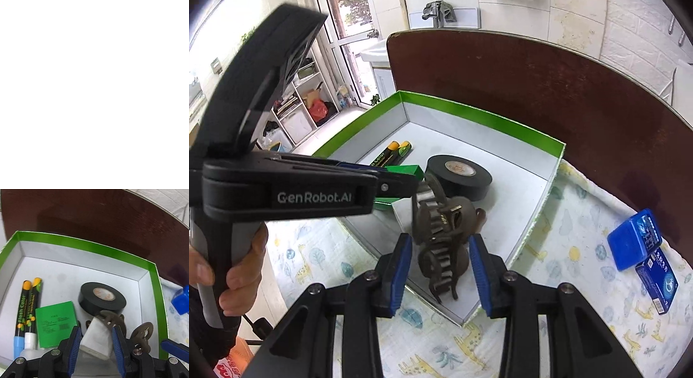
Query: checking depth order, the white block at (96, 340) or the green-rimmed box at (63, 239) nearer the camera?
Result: the white block
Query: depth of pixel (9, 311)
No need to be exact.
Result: approx. 163 millimeters
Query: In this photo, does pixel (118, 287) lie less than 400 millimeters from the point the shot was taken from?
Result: yes
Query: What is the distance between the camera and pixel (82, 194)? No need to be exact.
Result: approx. 155 millimeters
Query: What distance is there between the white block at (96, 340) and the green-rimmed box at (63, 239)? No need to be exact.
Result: approx. 165 millimeters
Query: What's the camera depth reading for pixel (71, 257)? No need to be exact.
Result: approx. 228 millimeters
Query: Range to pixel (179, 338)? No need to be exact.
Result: approx. 224 millimeters
